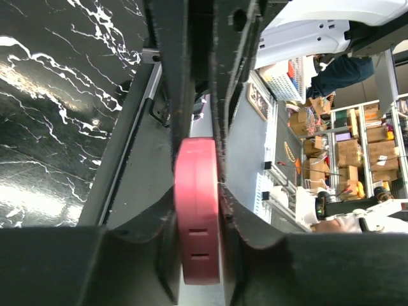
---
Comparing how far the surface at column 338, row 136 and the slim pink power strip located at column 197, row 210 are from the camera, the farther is the surface at column 338, row 136.
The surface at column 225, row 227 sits 9cm from the camera.
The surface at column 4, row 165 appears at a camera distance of 29cm.
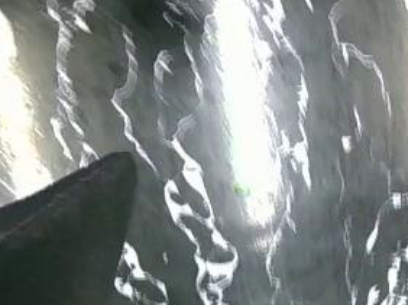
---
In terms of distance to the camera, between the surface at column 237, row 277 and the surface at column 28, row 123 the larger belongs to the surface at column 237, row 277.
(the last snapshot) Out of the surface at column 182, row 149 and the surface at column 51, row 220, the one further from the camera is the surface at column 182, row 149.
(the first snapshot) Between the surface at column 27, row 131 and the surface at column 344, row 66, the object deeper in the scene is the surface at column 344, row 66.
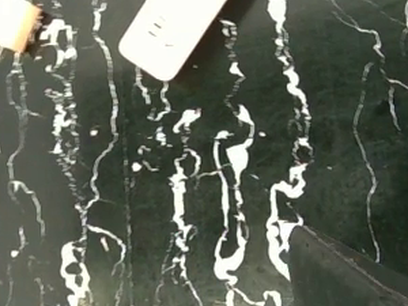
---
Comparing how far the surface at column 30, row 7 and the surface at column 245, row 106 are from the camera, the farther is the surface at column 30, row 7.
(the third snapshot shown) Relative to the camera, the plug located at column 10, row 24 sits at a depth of 44cm.
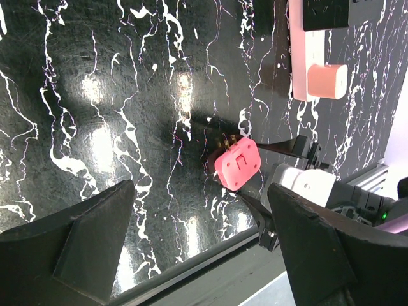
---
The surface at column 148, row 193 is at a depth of 28cm.
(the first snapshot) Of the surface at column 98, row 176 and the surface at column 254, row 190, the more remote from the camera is the surface at column 254, row 190.
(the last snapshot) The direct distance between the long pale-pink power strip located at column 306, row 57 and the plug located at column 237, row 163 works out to 18cm.
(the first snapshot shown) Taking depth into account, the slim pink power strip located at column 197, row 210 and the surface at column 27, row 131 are 32cm apart.
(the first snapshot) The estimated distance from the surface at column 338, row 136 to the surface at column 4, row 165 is 415cm.
